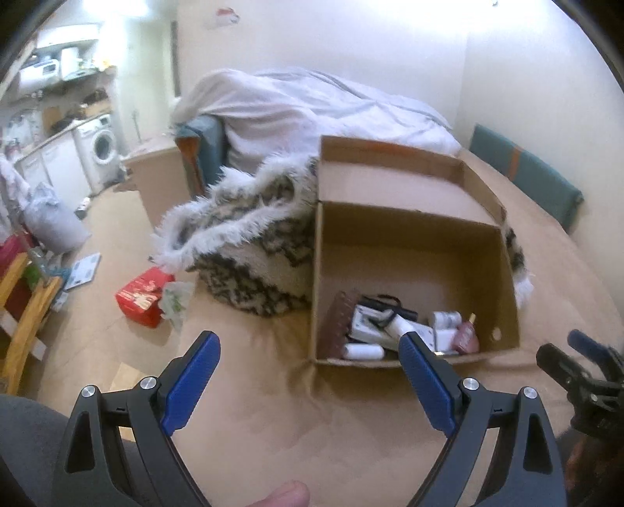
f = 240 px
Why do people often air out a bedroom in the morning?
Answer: Opening a window lets stale, humid air out and brings fresh air in.
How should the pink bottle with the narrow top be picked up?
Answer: Grip it gently around its wider lower body and lift it slowly.
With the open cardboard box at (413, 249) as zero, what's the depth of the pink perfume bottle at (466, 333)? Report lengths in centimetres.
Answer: -8.8 cm
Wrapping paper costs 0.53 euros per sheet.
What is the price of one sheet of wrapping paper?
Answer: 0.53 euros
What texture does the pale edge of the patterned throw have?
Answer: Shaggy and fluffy
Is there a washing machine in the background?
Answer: Yes, there is.
